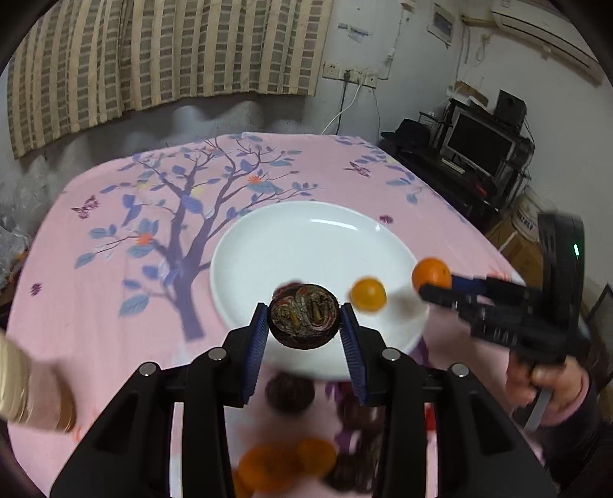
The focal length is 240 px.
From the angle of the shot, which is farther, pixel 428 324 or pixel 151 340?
pixel 428 324

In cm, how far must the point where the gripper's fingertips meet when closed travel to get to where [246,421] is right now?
12.9

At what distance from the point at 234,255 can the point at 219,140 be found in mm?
404

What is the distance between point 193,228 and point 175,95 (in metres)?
0.702

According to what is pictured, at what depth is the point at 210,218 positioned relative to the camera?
1.122ft

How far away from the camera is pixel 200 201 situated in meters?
0.363

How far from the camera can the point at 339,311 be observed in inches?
4.60

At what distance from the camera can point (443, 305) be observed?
0.556 feet

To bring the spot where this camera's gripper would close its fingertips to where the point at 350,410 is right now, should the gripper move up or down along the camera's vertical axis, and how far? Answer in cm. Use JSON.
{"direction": "down", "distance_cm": 9.8}

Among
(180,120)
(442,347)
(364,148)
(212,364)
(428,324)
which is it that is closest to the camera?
(212,364)

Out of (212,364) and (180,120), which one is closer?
(212,364)

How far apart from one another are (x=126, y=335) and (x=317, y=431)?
0.217 metres

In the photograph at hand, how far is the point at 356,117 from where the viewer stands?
1.111m

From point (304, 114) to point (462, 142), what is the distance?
1.016m

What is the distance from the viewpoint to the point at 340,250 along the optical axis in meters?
0.326

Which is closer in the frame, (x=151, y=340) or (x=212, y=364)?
(x=212, y=364)

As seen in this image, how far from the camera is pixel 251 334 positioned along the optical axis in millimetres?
87

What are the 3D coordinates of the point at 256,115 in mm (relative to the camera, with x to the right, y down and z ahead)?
(-211, -616, 920)

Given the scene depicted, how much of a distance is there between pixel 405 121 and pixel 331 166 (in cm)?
88.3

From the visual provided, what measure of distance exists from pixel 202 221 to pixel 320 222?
0.178 metres

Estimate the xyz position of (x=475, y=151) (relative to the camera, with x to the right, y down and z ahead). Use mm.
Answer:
(1059, -620, 1064)

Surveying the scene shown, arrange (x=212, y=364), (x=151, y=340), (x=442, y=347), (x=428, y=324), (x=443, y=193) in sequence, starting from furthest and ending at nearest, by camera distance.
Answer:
(x=443, y=193) > (x=428, y=324) > (x=442, y=347) > (x=151, y=340) > (x=212, y=364)

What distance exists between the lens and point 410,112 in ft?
3.875

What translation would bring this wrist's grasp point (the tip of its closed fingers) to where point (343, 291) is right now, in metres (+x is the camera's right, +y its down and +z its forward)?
(0.048, 0.012, 0.147)

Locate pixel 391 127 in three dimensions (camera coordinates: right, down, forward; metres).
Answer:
(0.540, -0.761, 1.224)

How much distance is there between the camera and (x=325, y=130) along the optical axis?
1.095 metres

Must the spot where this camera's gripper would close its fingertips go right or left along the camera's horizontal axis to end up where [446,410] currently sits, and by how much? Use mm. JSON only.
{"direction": "right", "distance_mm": 44}
